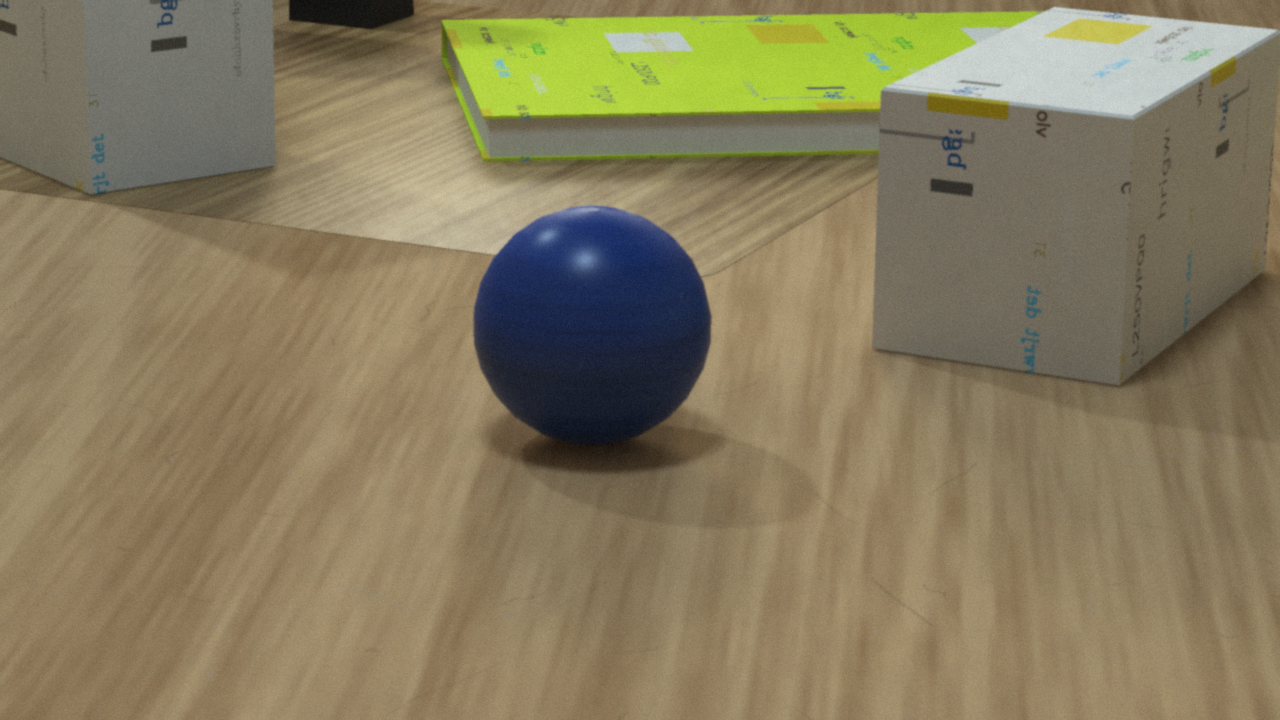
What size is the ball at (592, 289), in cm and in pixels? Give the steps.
True size ≈ 5.6 cm
Edge pixels: (592, 206), (592, 444)
Size in pixels = 444 − 206 = 238 px
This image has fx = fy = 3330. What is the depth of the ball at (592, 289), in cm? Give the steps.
Depth = focal length × true size / size in pixels = 3330 × 5.6 / 238 = 78.4 cm
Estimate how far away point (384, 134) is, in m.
1.107
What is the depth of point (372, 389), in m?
0.837
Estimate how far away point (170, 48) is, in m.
1.026
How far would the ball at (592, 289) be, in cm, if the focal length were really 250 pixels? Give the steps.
Depth = focal length × true size / size in pixels = 250 × 5.6 / 238 = 5.9 cm
